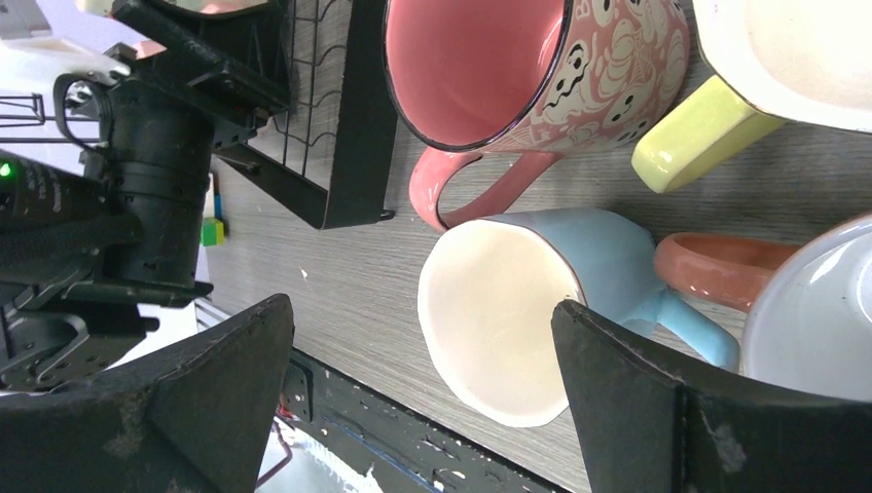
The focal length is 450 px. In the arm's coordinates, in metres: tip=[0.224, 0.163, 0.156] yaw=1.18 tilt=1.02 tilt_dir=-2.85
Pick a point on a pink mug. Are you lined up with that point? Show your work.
Pink mug: at (537, 92)
Where the gripper would land, going straight down: (528, 277)
Gap right in the picture ≈ 0.026 m
Gap up in the picture ≈ 0.068 m
Picture right, in the arm's axes = (cos(yaw), sin(yaw)) = (cos(1.18), sin(1.18)) = (0.381, 0.925)
Picture up, in the arm's axes = (-sin(yaw), cos(yaw)) = (-0.925, 0.381)
Move = gap right × picture right + gap up × picture up = 0.026 × (0.381, 0.925) + 0.068 × (-0.925, 0.381) = (-0.053, 0.050) m
Goal = tip + move = (0.224, 0.163) + (-0.053, 0.050) = (0.171, 0.213) m
Distance to move = √((-0.053)² + 0.050²) = 0.073 m
Lined up (within 0.02 m)? 0.073 ≥ 0.02, so no
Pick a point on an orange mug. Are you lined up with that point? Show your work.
Orange mug: at (719, 267)
Where the gripper would land, going straight down: (528, 277)
Gap right in the picture ≈ 0.070 m
Gap up in the picture ≈ 0.014 m
Picture right, in the arm's axes = (cos(yaw), sin(yaw)) = (cos(1.18), sin(1.18)) = (0.381, 0.925)
Picture up, in the arm's axes = (-sin(yaw), cos(yaw)) = (-0.925, 0.381)
Move = gap right × picture right + gap up × picture up = 0.070 × (0.381, 0.925) + 0.014 × (-0.925, 0.381) = (0.014, 0.070) m
Goal = tip + move = (0.224, 0.163) + (0.014, 0.070) = (0.238, 0.233) m
Distance to move = √(0.014² + 0.070²) = 0.071 m
Lined up (within 0.02 m)? 0.071 ≥ 0.02, so no
